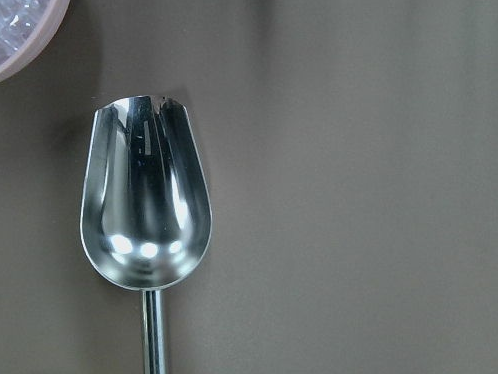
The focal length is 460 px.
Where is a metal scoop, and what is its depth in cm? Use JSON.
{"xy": [145, 213], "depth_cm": 34.5}
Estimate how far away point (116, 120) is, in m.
0.350
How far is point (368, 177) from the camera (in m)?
0.367
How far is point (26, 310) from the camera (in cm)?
39.0
